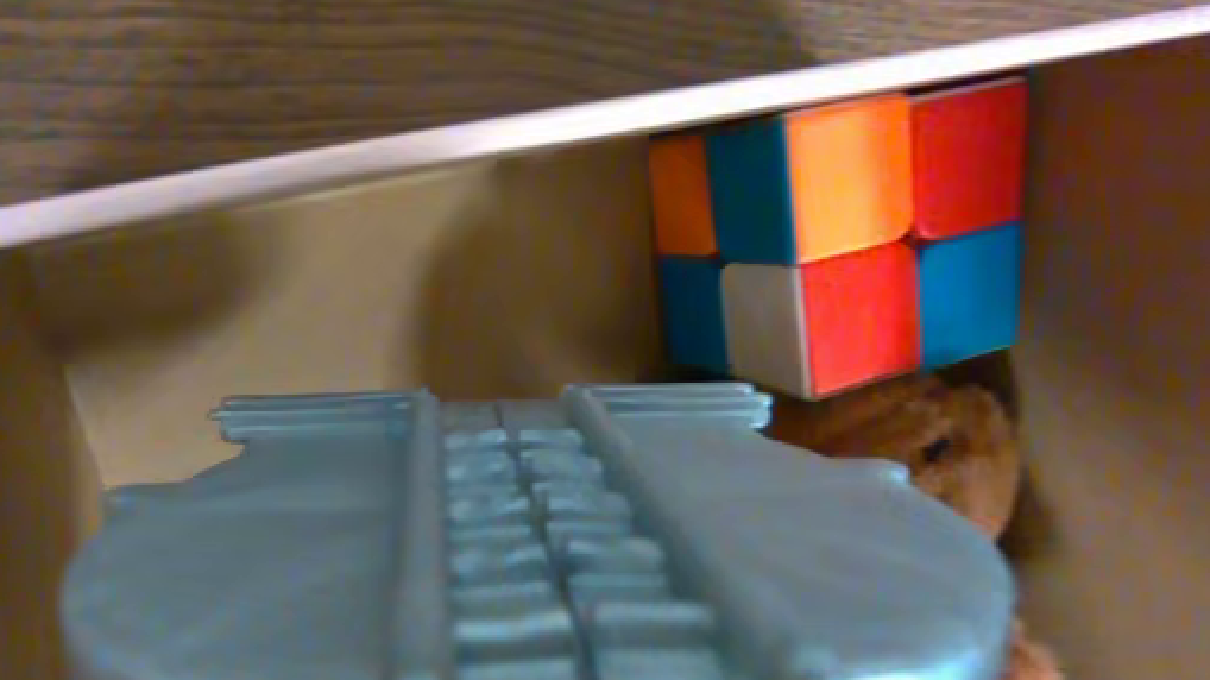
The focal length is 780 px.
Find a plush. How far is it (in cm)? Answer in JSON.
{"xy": [933, 424], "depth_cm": 13.3}
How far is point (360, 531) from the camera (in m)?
0.07
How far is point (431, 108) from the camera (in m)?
0.16
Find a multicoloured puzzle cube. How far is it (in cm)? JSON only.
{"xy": [837, 208], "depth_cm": 12.4}
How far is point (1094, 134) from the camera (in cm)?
11.2
